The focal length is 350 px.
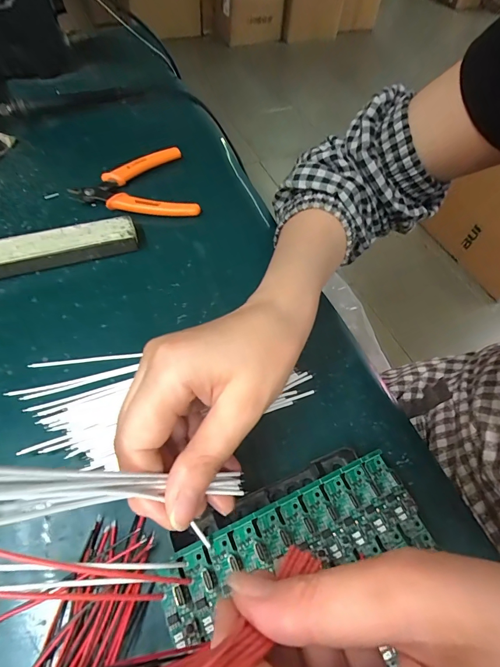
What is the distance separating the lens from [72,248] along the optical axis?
297mm

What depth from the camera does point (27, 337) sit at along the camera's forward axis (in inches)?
10.62

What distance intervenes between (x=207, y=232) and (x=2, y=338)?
19.0 cm

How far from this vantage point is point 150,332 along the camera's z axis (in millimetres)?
279

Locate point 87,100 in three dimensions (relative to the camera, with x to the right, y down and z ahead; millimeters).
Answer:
(-190, -273, 416)

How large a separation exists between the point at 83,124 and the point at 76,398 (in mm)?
341

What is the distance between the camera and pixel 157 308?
11.53 inches

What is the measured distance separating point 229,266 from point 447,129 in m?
0.192

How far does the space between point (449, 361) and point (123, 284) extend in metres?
0.353

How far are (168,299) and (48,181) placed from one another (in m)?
0.199

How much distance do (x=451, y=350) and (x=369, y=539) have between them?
4.202 ft

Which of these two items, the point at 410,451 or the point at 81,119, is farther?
the point at 81,119

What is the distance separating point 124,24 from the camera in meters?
0.483

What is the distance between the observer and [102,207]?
1.132ft

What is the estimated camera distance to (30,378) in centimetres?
25.0

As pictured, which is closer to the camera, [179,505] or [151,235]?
[179,505]

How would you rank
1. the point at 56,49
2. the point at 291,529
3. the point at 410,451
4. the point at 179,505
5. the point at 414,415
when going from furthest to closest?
1. the point at 56,49
2. the point at 414,415
3. the point at 410,451
4. the point at 291,529
5. the point at 179,505

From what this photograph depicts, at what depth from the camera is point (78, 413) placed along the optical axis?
24.0 cm

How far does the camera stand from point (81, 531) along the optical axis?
0.673 feet

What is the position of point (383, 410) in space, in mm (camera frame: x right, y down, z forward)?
(95, 55, 253)

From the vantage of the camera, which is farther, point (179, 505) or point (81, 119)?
point (81, 119)

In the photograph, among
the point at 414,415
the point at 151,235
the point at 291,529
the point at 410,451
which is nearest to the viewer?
the point at 291,529

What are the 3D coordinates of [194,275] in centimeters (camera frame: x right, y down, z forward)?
(-4.9, -5.1, 31.4)
